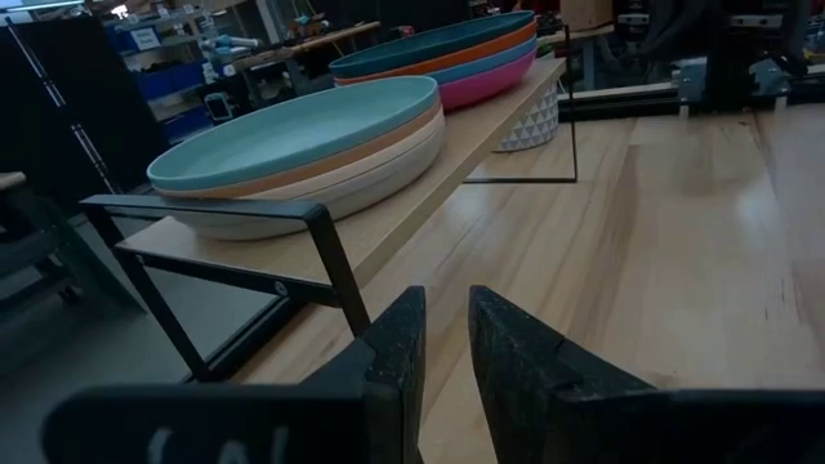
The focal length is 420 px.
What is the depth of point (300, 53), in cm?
343.6
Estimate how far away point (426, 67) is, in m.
0.316
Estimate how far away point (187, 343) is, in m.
0.327
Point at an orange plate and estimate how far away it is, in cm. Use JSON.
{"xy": [520, 36], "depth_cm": 32.9}
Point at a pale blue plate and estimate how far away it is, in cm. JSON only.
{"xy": [290, 134], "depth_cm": 31.3}
